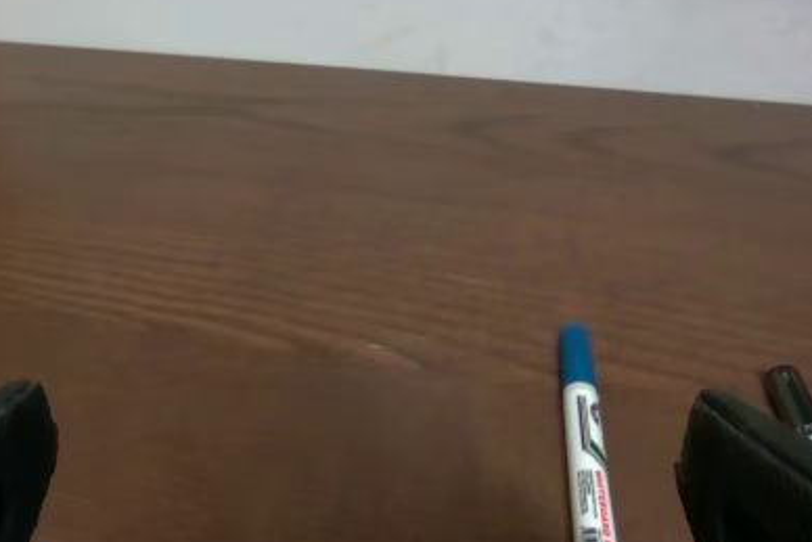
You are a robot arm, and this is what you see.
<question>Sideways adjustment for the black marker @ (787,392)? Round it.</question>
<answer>19 centimeters right</answer>
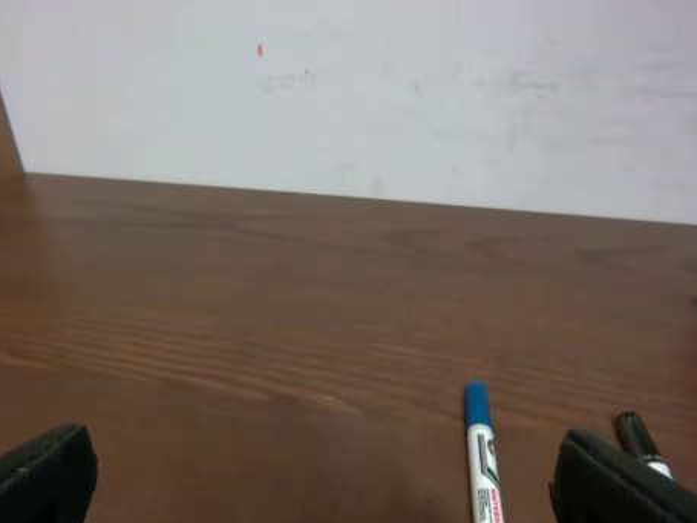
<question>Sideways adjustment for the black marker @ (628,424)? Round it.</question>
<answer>19 centimeters right</answer>
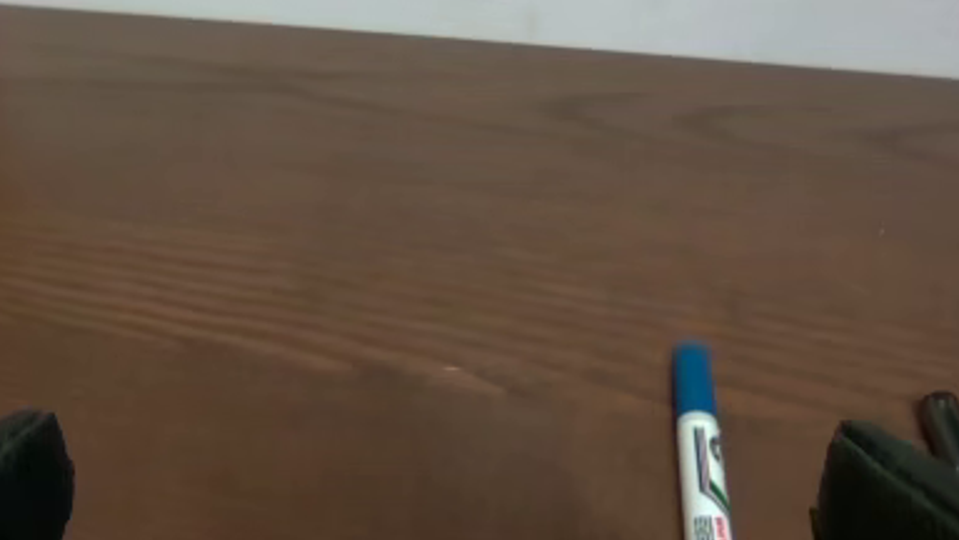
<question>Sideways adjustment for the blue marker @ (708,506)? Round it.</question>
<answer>9 centimeters right</answer>
